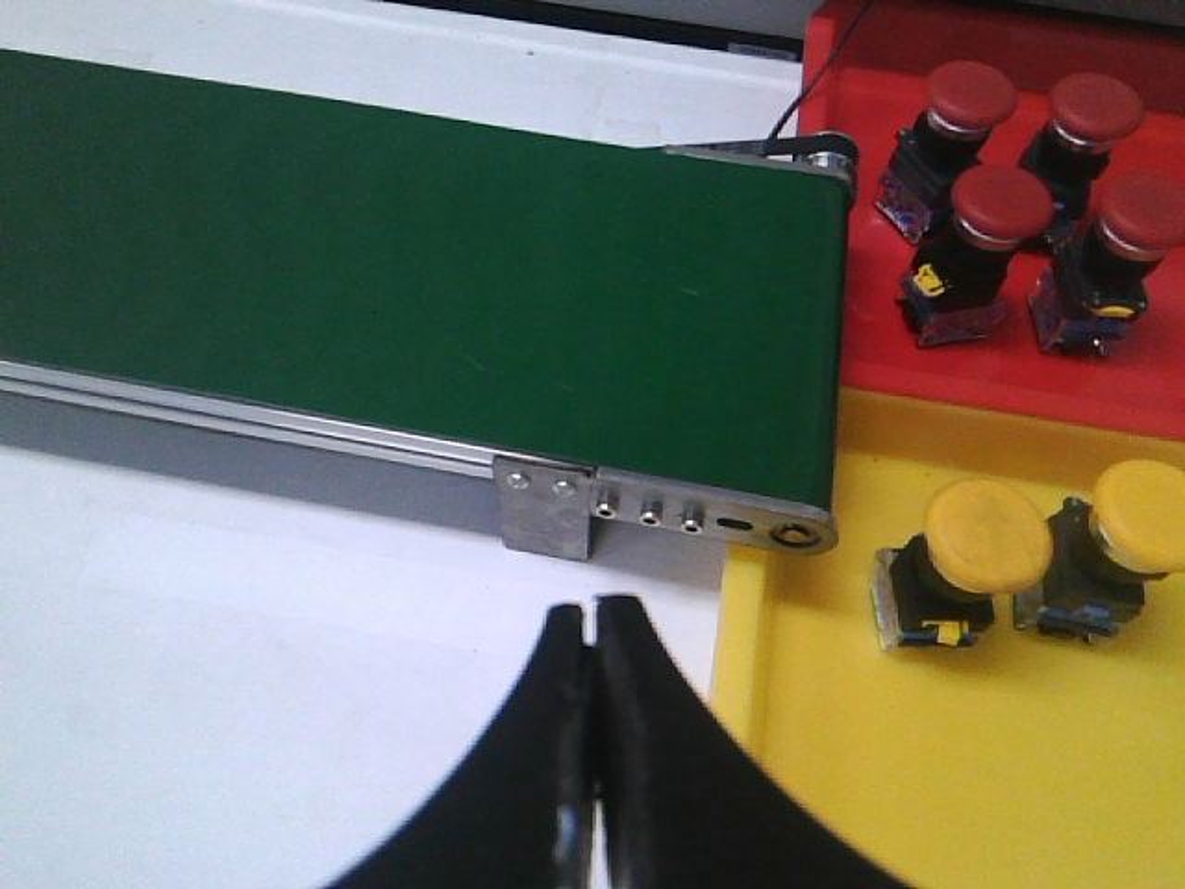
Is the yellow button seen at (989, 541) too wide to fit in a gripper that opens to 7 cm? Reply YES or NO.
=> NO
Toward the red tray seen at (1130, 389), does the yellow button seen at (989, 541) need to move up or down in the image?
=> Up
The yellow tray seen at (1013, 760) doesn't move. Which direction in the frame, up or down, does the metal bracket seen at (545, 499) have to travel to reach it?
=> Down
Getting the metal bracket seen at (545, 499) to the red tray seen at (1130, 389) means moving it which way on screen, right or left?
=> Right
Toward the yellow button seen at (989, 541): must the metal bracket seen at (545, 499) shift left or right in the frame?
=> Right
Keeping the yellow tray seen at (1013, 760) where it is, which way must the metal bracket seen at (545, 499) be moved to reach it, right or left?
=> Right
